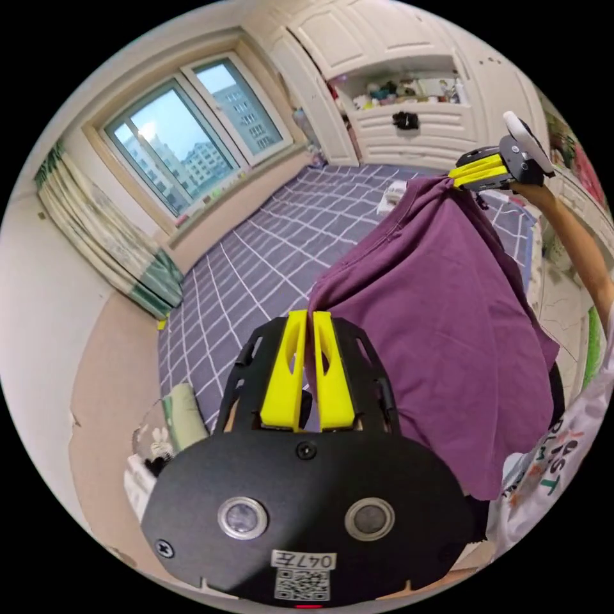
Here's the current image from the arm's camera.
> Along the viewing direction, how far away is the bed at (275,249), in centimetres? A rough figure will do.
approximately 112cm
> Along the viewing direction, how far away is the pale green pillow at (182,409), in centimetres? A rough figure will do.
approximately 60cm
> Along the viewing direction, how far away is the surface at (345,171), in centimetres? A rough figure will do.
approximately 139cm
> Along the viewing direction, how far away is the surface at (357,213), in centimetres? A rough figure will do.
approximately 100cm
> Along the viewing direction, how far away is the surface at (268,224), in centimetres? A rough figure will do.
approximately 138cm
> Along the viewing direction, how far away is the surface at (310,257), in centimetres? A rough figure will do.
approximately 95cm
